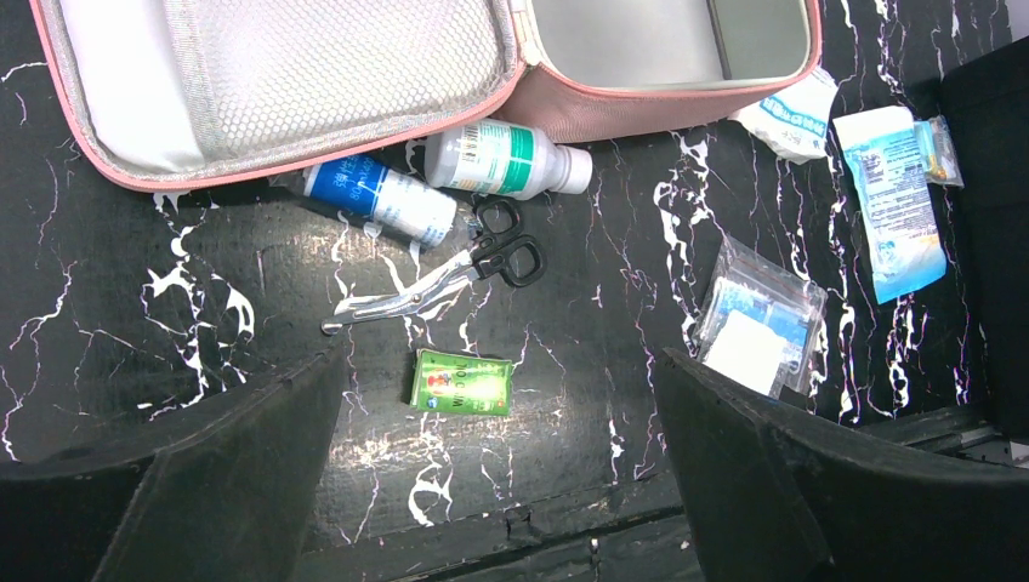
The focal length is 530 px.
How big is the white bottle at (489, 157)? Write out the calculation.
Real size: about 10.3 cm
Edge pixels: (427, 148), (591, 172)
Apparent size = sqrt((591 - 427)^2 + (172 - 148)^2) = 166 px
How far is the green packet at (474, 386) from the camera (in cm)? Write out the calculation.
Real size: about 5.7 cm
Edge pixels: (416, 378), (509, 391)
Apparent size = sqrt((509 - 416)^2 + (391 - 378)^2) = 94 px
Distance from the camera = focal length * real size / apparent size = 530 * 5.7 / 94 = 32.1 cm
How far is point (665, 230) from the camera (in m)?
0.396
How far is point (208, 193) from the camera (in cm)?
28.0
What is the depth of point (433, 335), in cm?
32.3
